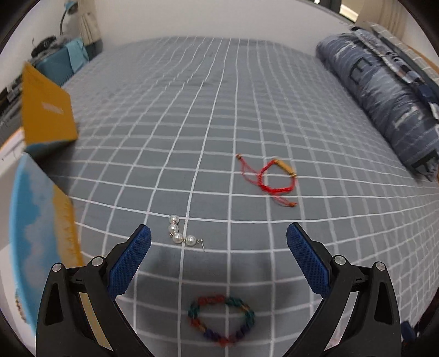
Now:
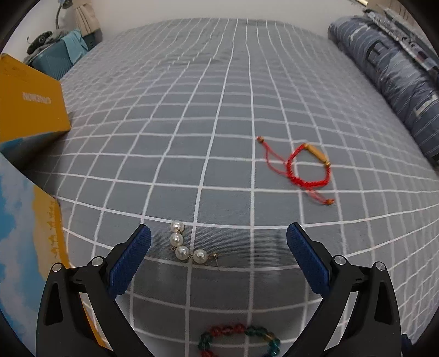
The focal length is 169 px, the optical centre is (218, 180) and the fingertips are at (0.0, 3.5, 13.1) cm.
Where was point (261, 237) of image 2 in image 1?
[236, 228]
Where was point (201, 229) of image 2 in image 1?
[191, 221]
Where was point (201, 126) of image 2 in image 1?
[193, 144]
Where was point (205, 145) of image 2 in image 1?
[195, 160]
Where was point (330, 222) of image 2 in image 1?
[293, 220]
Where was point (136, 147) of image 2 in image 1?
[140, 160]
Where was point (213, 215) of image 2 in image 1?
[200, 212]
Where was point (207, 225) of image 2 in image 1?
[196, 218]
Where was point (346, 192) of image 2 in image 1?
[310, 197]
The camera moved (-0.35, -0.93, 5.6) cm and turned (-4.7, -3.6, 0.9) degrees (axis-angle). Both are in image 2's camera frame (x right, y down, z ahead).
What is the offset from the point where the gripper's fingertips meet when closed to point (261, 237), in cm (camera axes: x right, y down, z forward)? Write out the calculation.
In image 1: (236, 228)
Lens distortion: small
Without the rotation = (236, 228) rotated by (4.7, 3.6, -0.9) degrees = (247, 213)
Parallax in y = 213 - 237 = -24 px
Pixels from centre = 213 - 180 = 33 px
Depth = (focal length * move down - pixels from centre * move ahead) / parallax = (169 * (-0.93) - 33 * 5.6) / (-24) = (-157.17 - 184.8) / (-24) = -341.97 / (-24) = 14.2 cm
Right of the camera ~ 3.9 cm
Down from the camera ~ 5.2 cm
From the fingertips = (right, down, depth) - fingertips = (3.9, 5.2, 14.2) - (0.0, 3.5, 13.1) = (3.9, 1.7, 1.1) cm
Between the fingers? no
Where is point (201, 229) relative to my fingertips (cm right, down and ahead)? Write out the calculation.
In image 1: (191, 221)
Lens distortion: small
Without the rotation = (191, 221) rotated by (4.7, 3.6, -0.9) degrees = (203, 207)
Parallax in y = 207 - 229 = -22 px
Pixels from centre = 207 - 180 = 27 px
Depth = (focal length * move down - pixels from centre * move ahead) / parallax = (169 * (-0.93) - 27 * 5.6) / (-22) = (-157.17 - 151.2) / (-22) = -308.37 / (-22) = 14.0 cm
Right of the camera ~ -1.5 cm
Down from the camera ~ 4.2 cm
From the fingertips = (right, down, depth) - fingertips = (-1.5, 4.2, 14.0) - (0.0, 3.5, 13.1) = (-1.5, 0.7, 0.9) cm
Between the fingers? maybe
